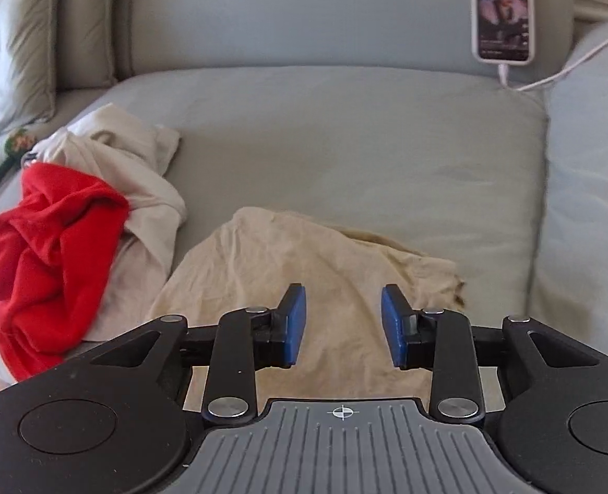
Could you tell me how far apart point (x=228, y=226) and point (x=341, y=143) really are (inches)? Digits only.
7.2
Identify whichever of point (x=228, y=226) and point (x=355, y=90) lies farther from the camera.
point (x=355, y=90)
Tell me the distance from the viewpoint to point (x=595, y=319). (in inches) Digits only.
7.8
